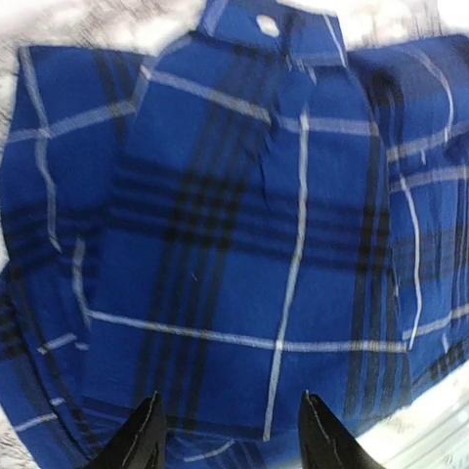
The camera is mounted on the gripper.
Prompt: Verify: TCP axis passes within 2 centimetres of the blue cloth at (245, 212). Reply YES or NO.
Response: NO

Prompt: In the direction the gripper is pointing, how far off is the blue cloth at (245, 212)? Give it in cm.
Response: 9.9 centimetres

